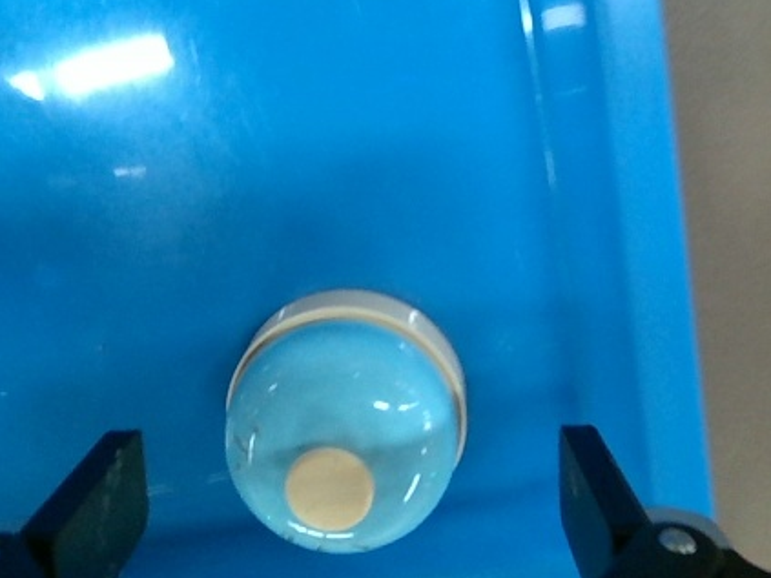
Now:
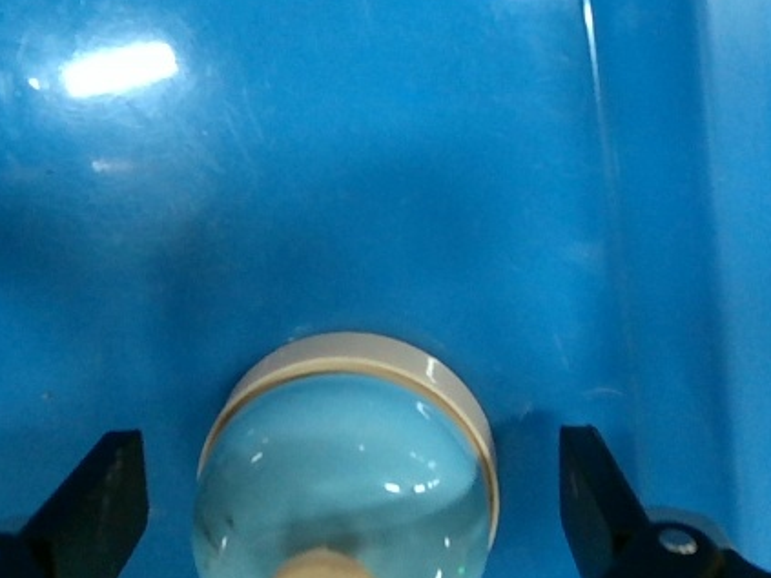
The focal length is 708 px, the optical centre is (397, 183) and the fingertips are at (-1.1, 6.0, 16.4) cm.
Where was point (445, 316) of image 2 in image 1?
[423, 275]
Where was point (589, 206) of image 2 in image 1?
[534, 182]
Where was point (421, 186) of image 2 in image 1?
[402, 169]
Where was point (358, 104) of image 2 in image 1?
[348, 99]
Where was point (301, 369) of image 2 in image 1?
[307, 318]
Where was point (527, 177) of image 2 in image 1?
[486, 158]
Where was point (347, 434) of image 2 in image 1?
[345, 365]
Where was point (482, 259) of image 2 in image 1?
[452, 228]
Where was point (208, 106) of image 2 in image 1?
[227, 109]
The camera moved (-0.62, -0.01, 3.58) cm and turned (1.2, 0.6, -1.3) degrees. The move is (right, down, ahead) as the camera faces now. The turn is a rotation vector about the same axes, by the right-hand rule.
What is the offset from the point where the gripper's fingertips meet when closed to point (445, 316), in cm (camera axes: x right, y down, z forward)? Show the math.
Same point in image 1: (423, 275)
Lens distortion: small
Without the rotation = (423, 275) rotated by (-1.2, -0.6, 1.3) degrees = (413, 291)
Parallax in x = 413 - 445 = -32 px
Pixels from centre = 413 - 397 = 16 px
Depth = (focal length × move right - pixels from centre × move ahead) / parallax = (708 × (-0.62) - 16 × 3.58) / (-32) = (-438.96 - 57.28) / (-32) = -496.24 / (-32) = 15.5 cm
Right of the camera = (x - centre x) × depth / focal length = (445 - 397) × 15.5 / 708 = 1.1 cm
Down from the camera = (y - centre y) × depth / focal length = (316 - 183) × 15.5 / 708 = 2.9 cm
Offset = (right, down, depth) - fingertips = (1.1, 2.9, 15.5) - (-1.1, 6.0, 16.4) = (2.2, -3.1, -0.9) cm
Between the fingers? no
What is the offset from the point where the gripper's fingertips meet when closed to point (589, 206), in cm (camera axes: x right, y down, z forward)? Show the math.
Same point in image 1: (534, 182)
Lens distortion: small
Without the rotation = (534, 182) rotated by (-1.2, -0.6, 1.3) degrees = (526, 200)
Parallax in x = 526 - 589 = -63 px
Pixels from centre = 526 - 397 = 129 px
Depth = (focal length × move right - pixels from centre × move ahead) / parallax = (708 × (-0.62) - 129 × 3.58) / (-63) = (-438.96 - 461.82) / (-63) = -900.78 / (-63) = 14.3 cm
Right of the camera = (x - centre x) × depth / focal length = (589 - 397) × 14.3 / 708 = 3.9 cm
Down from the camera = (y - centre y) × depth / focal length = (206 - 183) × 14.3 / 708 = 0.5 cm
Offset = (right, down, depth) - fingertips = (3.9, 0.5, 14.3) - (-1.1, 6.0, 16.4) = (5.0, -5.5, -2.1) cm
Between the fingers? no
